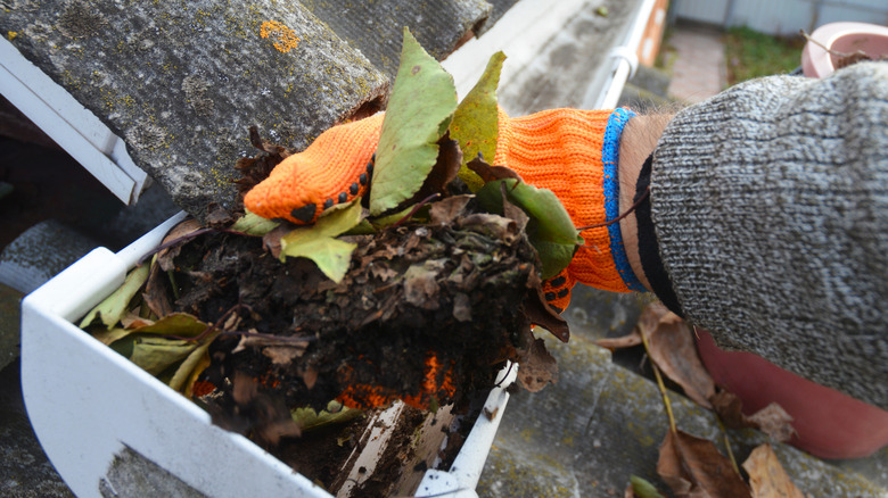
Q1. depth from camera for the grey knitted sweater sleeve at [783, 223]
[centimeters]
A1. About 27.4 cm from the camera.

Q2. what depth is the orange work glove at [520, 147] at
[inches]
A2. 14.3 in or so.

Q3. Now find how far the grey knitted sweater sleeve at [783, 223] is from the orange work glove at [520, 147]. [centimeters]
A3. Approximately 13.4 cm.

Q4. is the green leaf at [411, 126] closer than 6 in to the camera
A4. No.

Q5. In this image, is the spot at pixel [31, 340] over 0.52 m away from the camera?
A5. No.

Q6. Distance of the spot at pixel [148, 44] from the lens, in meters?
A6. The spot at pixel [148, 44] sits about 0.343 m away.

